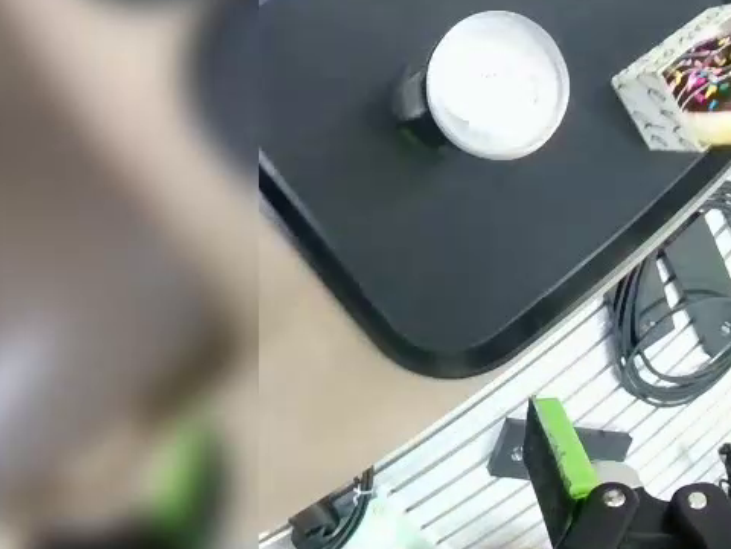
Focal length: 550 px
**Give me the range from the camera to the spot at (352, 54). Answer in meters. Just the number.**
0.284

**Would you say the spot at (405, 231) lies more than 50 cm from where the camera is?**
no

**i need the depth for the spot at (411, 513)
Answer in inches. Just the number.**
20.9

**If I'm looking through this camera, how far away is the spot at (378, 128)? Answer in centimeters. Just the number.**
29.5

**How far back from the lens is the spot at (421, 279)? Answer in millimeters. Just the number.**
317

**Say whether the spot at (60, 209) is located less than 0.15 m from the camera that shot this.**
no

